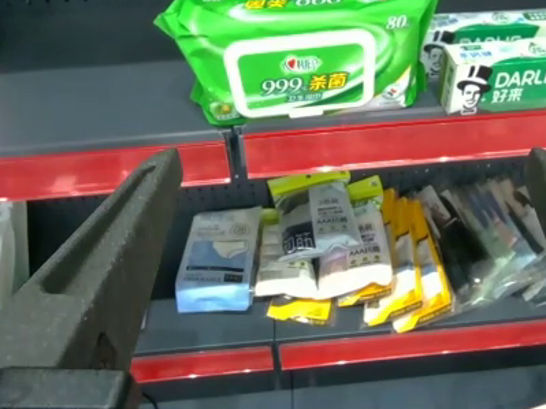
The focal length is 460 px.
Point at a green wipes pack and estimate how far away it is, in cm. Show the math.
Position in the image: (300, 48)
Opposite edges: (187, 57), (421, 38)
Apparent span = √((421 − 187)² + (57 − 38)²) = 235 px
Actual span ≈ 18.0 cm
Depth = focal length × actual span ÷ apparent span = 460 × 18.0 ÷ 235 = 35.2 cm
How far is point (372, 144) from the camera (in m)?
0.40
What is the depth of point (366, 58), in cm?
34.7
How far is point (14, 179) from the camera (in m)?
0.39
